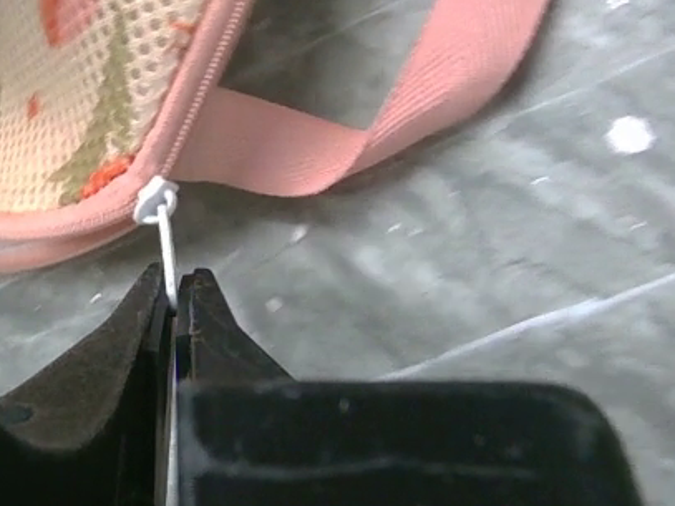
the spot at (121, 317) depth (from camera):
10.8 cm.
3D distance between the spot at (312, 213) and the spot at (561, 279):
5.2 cm.
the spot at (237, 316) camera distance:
16.6 cm.
